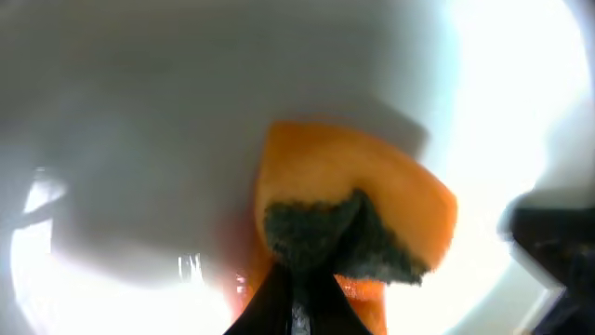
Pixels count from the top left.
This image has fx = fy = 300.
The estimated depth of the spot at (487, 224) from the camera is 4.9in.
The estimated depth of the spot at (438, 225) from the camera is 4.5in.
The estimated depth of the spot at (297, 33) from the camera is 3.1in.
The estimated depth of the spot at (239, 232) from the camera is 4.0in.
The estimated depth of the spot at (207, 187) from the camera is 3.6in.
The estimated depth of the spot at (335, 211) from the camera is 3.9in.
